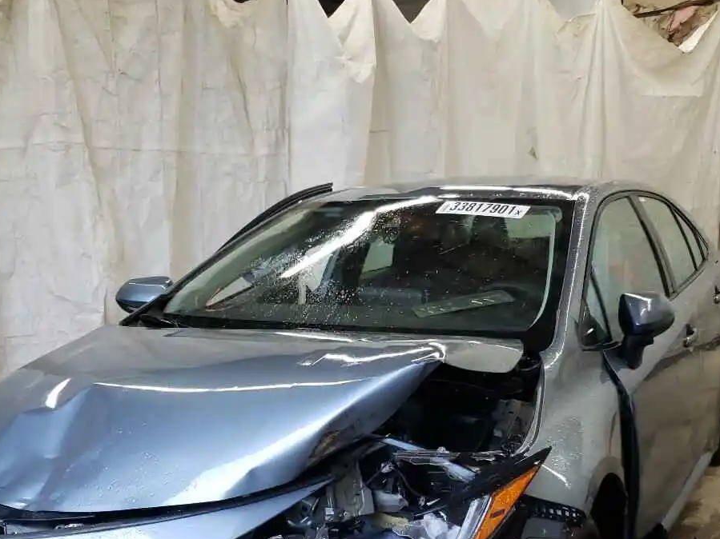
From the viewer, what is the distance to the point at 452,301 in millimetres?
2421

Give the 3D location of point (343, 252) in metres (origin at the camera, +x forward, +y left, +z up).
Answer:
(2.70, 0.05, 0.05)

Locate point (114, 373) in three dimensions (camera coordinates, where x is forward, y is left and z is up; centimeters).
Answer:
(194, 54, -23)

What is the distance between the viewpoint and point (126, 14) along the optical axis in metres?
4.51

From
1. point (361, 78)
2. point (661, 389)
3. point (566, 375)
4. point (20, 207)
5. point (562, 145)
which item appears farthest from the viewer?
point (562, 145)

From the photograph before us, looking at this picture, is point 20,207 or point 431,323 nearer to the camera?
point 431,323

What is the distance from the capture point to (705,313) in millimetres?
3267

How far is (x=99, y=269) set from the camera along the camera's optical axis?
4402 millimetres

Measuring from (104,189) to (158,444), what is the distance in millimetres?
3019

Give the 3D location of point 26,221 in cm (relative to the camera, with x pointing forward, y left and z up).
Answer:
(430, 159, 23)

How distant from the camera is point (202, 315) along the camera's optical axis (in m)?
2.59

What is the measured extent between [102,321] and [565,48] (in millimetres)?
3728

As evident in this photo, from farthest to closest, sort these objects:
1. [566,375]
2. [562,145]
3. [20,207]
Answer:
[562,145]
[20,207]
[566,375]

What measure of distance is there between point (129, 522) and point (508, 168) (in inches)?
185

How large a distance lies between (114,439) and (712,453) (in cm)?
274

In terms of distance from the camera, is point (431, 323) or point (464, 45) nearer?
point (431, 323)

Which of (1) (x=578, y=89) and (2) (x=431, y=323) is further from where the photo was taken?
(1) (x=578, y=89)

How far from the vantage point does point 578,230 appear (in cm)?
251

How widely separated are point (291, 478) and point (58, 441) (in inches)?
19.6

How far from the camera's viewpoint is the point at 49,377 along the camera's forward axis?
201cm

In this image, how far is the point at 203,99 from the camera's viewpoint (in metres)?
4.74

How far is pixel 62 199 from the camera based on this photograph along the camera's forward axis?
4.33 m

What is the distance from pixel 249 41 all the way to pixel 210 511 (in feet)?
12.2
